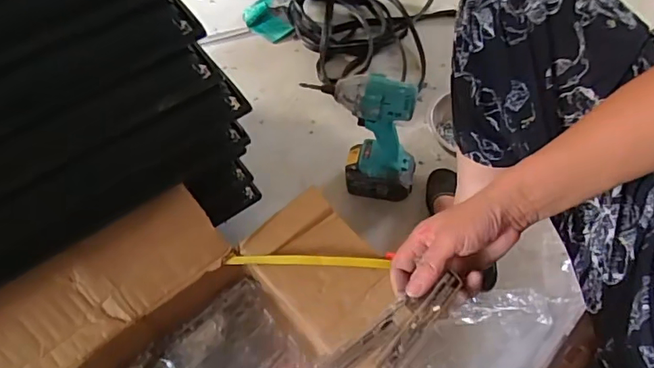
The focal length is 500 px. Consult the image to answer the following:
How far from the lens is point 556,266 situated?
83.2 cm

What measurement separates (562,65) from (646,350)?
11.44 inches

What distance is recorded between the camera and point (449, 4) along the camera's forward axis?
1240 mm

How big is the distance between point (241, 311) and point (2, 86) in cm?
46.1

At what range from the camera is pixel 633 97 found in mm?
427

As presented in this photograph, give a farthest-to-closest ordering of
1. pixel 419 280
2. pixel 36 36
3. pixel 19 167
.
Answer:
pixel 19 167 > pixel 36 36 > pixel 419 280

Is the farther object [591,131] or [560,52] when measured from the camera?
[560,52]

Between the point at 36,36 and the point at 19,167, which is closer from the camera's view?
the point at 36,36

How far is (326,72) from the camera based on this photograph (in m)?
1.16

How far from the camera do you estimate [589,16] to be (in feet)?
1.69

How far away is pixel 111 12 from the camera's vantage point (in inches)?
19.91

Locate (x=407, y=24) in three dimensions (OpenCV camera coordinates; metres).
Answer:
(0.195, -0.382, 1.216)

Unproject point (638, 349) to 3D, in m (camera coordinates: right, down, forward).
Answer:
(0.244, 0.130, 0.383)

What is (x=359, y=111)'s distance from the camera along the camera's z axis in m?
0.78

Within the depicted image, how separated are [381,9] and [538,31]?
754 mm

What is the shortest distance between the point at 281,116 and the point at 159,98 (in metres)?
0.54

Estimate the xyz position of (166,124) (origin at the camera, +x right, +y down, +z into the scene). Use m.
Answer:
(-0.192, -0.070, 0.613)

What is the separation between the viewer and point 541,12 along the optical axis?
532mm

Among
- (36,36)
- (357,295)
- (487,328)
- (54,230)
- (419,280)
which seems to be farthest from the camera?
(487,328)

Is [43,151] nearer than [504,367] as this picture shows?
Yes

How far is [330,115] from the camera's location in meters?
1.08

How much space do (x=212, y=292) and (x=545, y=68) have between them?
588 millimetres

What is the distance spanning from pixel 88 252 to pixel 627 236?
2.139ft
